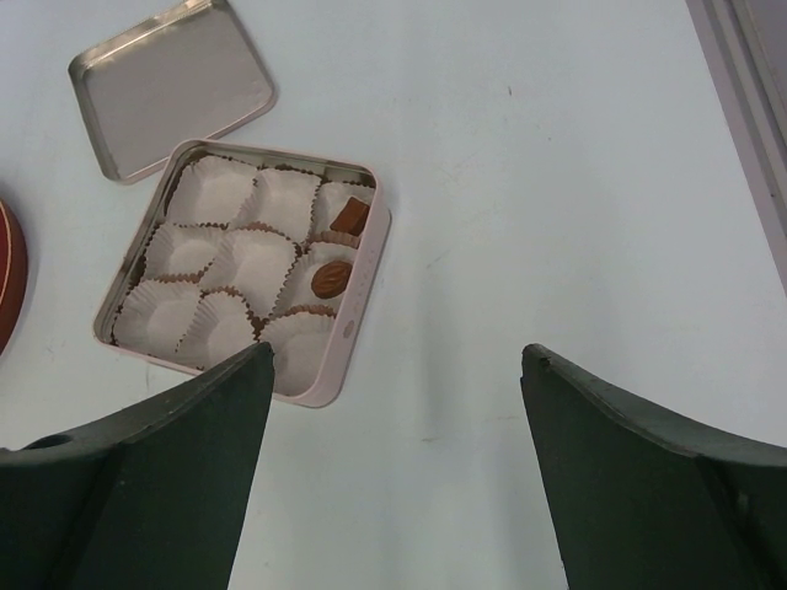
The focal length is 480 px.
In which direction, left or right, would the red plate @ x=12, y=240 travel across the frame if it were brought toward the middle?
right
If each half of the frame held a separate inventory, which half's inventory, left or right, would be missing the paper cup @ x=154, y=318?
right
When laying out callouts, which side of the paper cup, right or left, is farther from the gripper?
left
